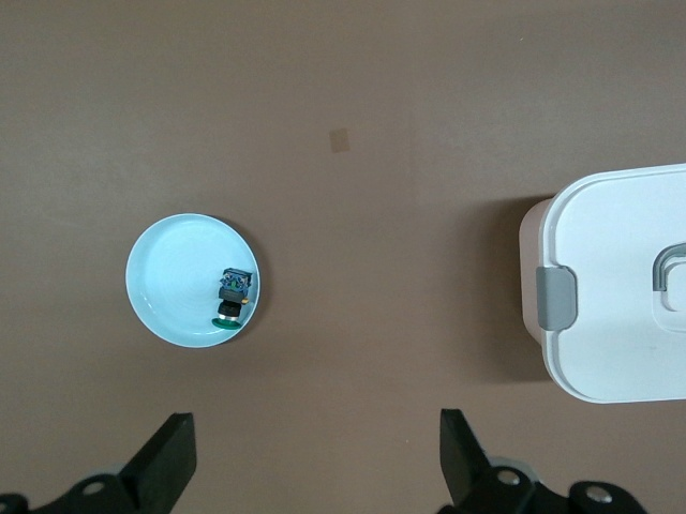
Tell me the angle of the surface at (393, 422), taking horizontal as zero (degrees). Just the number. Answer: 0
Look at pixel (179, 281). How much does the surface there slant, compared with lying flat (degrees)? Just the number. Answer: 0
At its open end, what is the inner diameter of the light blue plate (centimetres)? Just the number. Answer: 17.4
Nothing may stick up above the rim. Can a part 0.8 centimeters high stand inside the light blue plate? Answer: Yes.
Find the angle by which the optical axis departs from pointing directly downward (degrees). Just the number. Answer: 7
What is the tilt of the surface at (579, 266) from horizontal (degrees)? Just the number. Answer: 1
